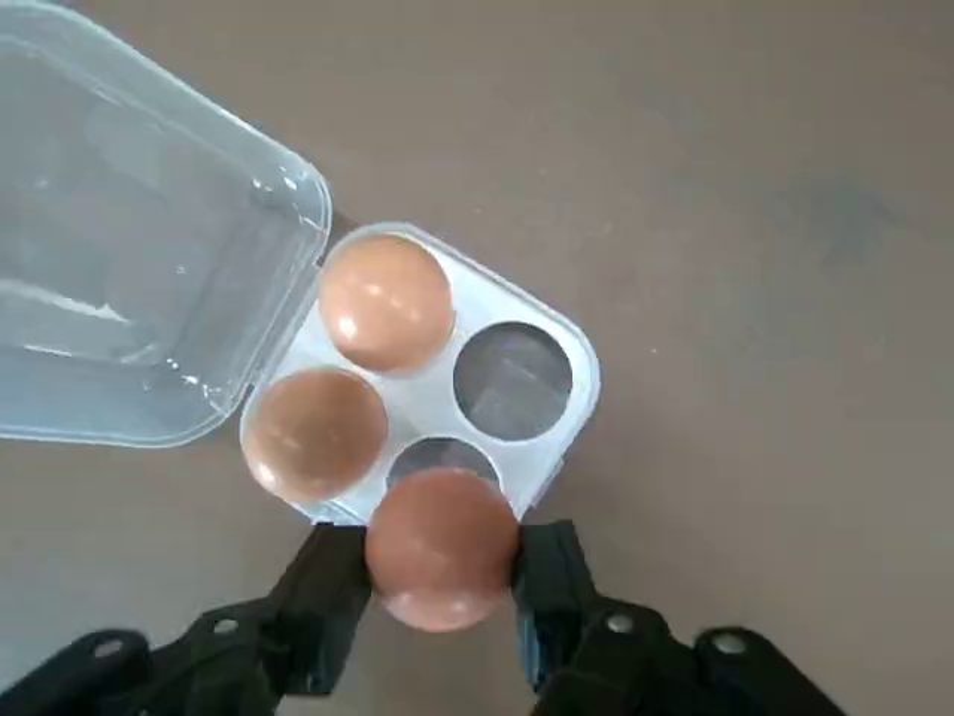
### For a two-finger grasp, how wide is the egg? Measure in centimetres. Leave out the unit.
3.3

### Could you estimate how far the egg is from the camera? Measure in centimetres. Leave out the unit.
12.0

